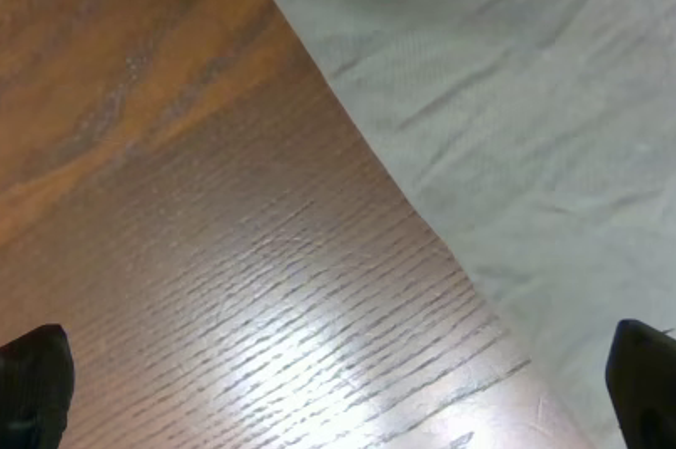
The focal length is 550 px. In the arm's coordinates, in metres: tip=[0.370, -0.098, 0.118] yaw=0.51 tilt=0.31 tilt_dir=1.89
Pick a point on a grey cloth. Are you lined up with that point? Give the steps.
Grey cloth: at (587, 34)
Spot straight below the gripper: (319, 217)
Offset right in the image: about 0.095 m
Offset up in the image: about 0.069 m
Image right, in the arm's axes = (cos(yaw), sin(yaw)) = (cos(0.51), sin(0.51)) = (0.873, 0.488)
Image up, in the arm's axes = (-sin(yaw), cos(yaw)) = (-0.488, 0.873)
Move = offset right * image right + offset up * image up = 0.095 * (0.873, 0.488) + 0.069 * (-0.488, 0.873) = (0.049, 0.107) m
Target = tip + move = (0.370, -0.098) + (0.049, 0.107) = (0.419, 0.009) m
Length of the move = sqrt(0.049^2 + 0.107^2) = 0.118 m
Lined up (within 0.02 m)? 0.118 >= 0.02, so no
